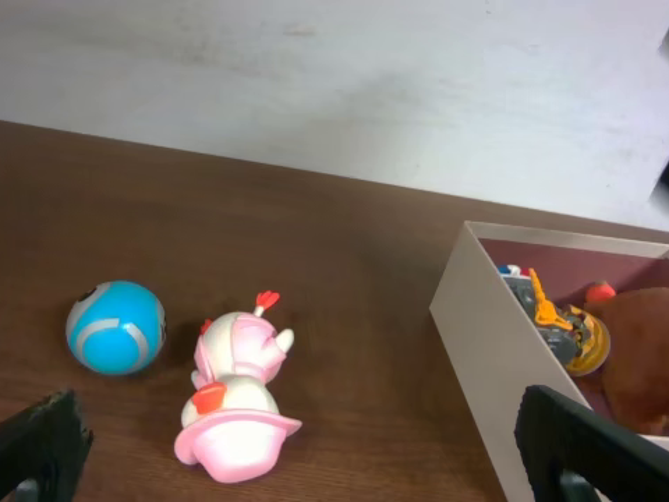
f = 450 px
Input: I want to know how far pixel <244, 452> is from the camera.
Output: It's roughly 223 millimetres from the lens.
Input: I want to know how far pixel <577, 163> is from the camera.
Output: It's roughly 627 millimetres from the lens.
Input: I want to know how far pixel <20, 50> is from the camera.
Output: It's roughly 537 millimetres from the lens.
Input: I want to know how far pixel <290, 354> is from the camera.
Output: It's roughly 335 millimetres from the lens.
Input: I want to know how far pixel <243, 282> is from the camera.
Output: It's roughly 395 millimetres from the lens.
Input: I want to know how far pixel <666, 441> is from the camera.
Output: It's roughly 215 millimetres from the lens.
